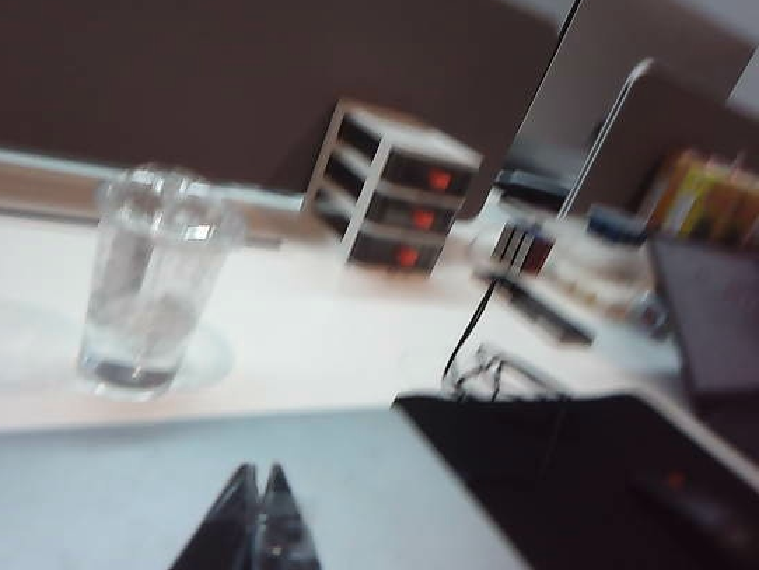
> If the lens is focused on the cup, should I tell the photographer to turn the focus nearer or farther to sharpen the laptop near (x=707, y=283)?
Farther.
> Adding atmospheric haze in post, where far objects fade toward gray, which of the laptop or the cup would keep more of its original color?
The cup.
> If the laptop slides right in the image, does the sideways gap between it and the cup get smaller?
No.
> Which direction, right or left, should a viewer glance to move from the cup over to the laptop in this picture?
Right.
